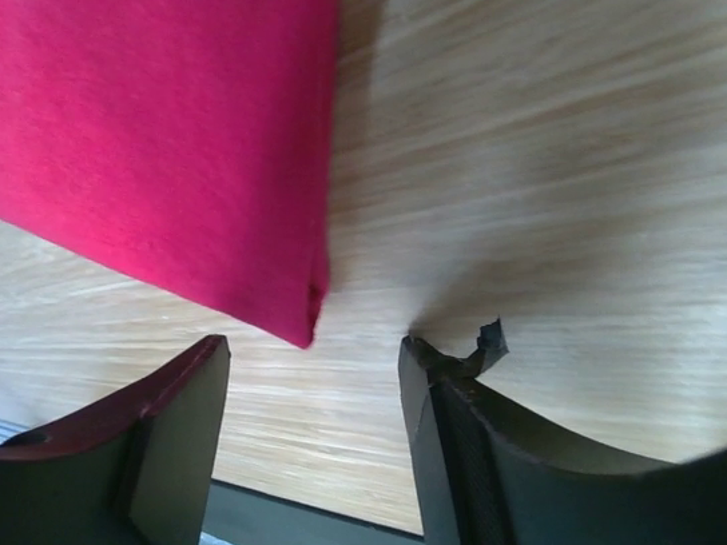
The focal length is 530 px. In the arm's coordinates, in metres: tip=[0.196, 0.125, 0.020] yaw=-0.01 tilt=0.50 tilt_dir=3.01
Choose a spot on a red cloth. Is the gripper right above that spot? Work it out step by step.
Red cloth: at (131, 111)
Spot straight below the gripper: (333, 314)
Gap right in the image ≈ -0.052 m
Gap up in the image ≈ 0.057 m
Image right, in the arm's axes = (cos(yaw), sin(yaw)) = (cos(-0.01), sin(-0.01)) = (1.000, -0.010)
Image up, in the arm's axes = (-sin(yaw), cos(yaw)) = (0.010, 1.000)
Move = gap right · image right + gap up · image up = -0.052 · (1.000, -0.010) + 0.057 · (0.010, 1.000) = (-0.051, 0.058) m
Goal = tip + move = (0.196, 0.125) + (-0.051, 0.058) = (0.145, 0.183) m
Distance to move = √((-0.051)² + 0.058²) = 0.077 m
Lined up (within 0.02 m)? 0.077 ≥ 0.02, so no
